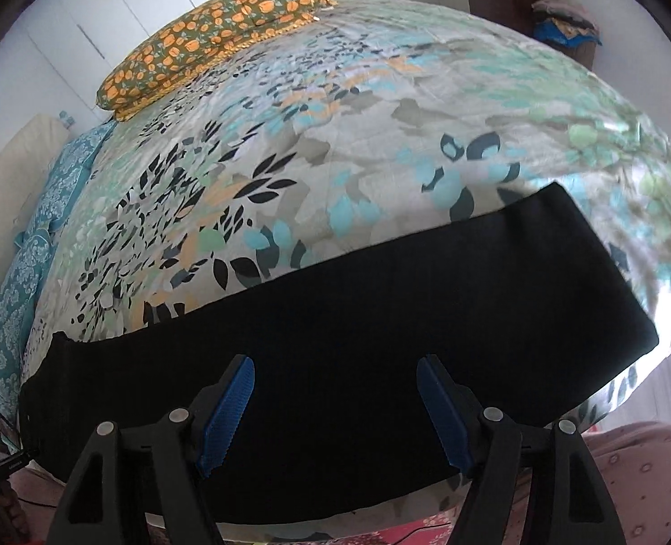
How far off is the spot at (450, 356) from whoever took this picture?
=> approximately 13.7 centimeters
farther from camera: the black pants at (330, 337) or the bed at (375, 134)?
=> the bed
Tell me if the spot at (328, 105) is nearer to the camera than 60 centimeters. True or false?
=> true
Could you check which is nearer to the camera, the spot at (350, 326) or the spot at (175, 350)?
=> the spot at (350, 326)
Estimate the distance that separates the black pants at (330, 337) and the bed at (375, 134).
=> approximately 21.5 centimeters
